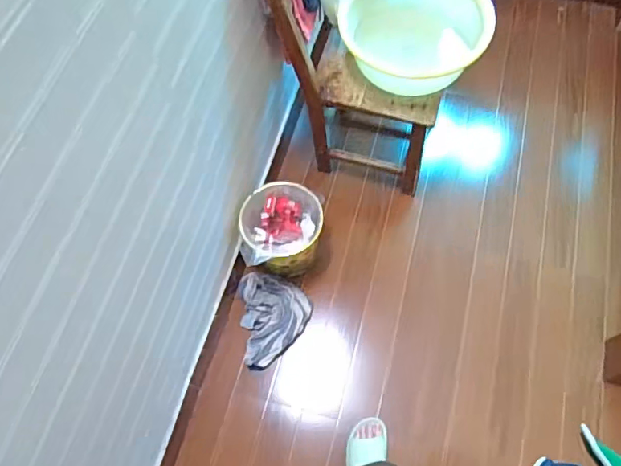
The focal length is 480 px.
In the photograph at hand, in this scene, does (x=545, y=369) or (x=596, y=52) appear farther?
(x=596, y=52)

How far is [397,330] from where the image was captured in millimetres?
1364

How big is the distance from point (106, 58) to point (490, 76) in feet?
4.796

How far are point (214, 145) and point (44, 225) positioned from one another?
1.654ft

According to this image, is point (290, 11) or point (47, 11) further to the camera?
point (290, 11)

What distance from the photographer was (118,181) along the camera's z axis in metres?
0.747

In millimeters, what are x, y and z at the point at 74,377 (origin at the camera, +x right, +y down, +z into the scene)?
(-363, 224, 754)

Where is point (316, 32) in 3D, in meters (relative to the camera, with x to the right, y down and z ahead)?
(0.022, -0.639, 1.558)

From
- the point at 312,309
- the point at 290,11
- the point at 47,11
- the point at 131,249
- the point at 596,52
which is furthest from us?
the point at 596,52

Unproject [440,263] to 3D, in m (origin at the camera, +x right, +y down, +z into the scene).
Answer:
(0.399, 0.093, 1.433)

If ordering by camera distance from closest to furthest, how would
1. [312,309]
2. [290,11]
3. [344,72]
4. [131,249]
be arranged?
[131,249]
[290,11]
[344,72]
[312,309]

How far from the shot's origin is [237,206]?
1.292 meters

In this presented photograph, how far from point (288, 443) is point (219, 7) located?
1061mm

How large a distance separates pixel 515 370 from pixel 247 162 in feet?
3.058

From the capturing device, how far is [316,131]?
1.410 meters

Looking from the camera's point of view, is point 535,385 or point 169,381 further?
point 535,385

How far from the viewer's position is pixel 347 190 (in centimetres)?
155.2

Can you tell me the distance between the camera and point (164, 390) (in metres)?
1.095

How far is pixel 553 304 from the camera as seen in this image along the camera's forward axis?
4.440 ft

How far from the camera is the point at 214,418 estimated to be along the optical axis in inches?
50.90

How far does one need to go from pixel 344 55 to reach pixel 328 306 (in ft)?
2.261

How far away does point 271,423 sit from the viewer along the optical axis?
4.253 feet

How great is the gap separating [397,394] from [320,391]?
212mm
